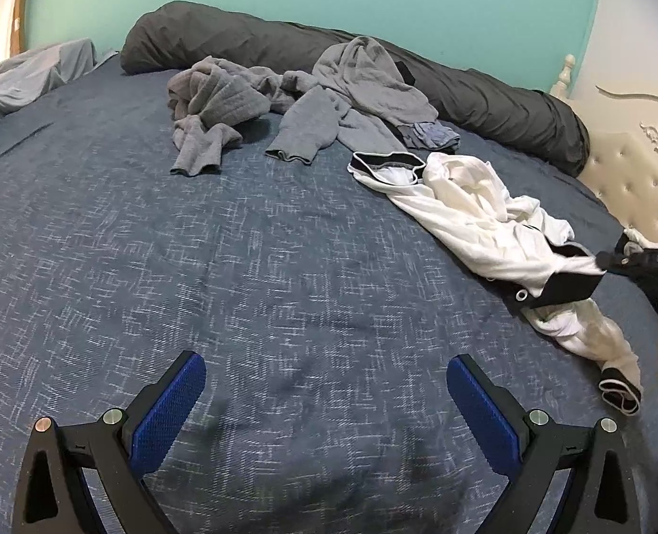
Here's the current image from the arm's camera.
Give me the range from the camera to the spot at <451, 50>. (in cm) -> In this image, the depth of the spot at <451, 50> is roughly 86.9 cm.
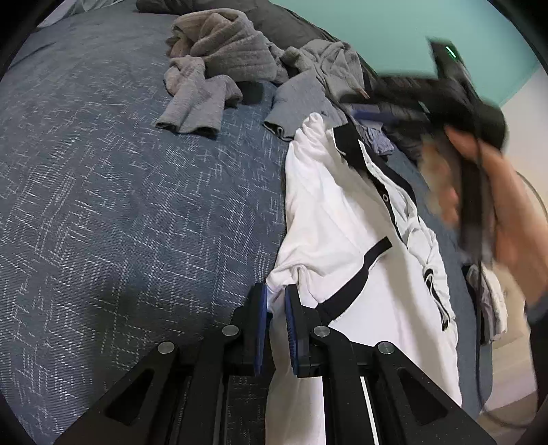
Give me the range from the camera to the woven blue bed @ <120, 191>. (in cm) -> In this image, the depth of the woven blue bed @ <120, 191> is roughly 9.6 cm.
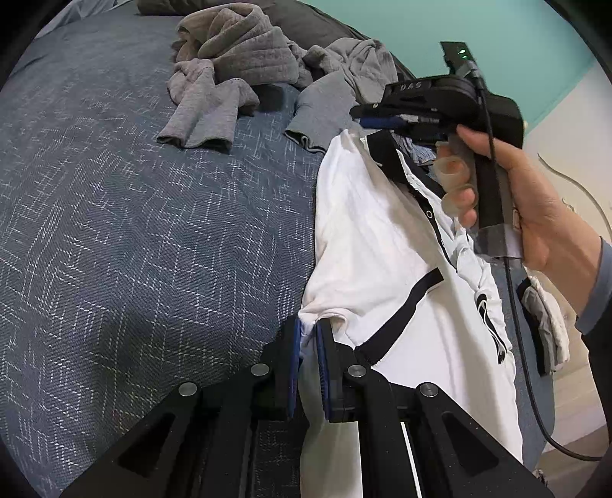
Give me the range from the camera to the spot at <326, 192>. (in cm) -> In this image, the depth of the spot at <326, 192> is roughly 17.6 cm.
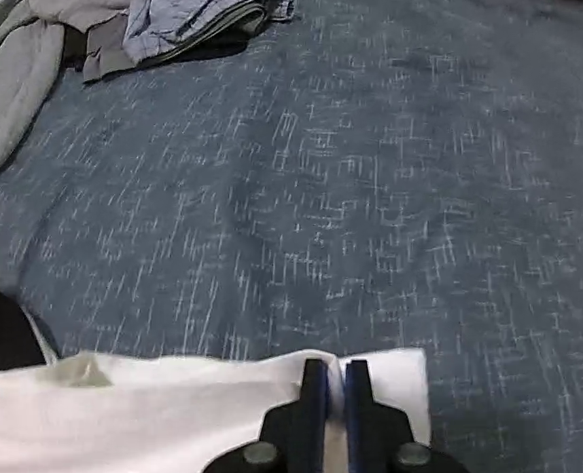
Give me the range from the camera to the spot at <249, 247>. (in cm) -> In this image, the depth of the spot at <249, 247> is roughly 19.8 cm.
